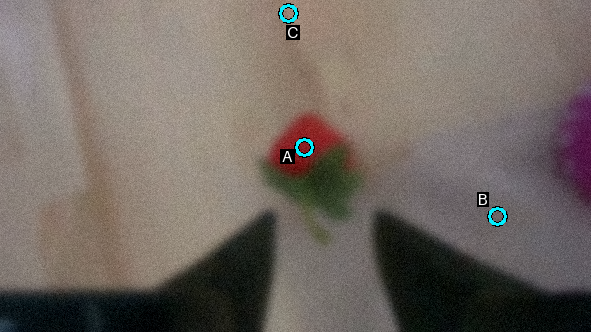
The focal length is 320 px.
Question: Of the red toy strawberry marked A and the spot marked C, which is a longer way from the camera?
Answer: the spot marked C

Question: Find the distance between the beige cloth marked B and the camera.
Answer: approx. 0.112 m

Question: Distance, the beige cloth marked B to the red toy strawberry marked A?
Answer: approx. 0.074 m

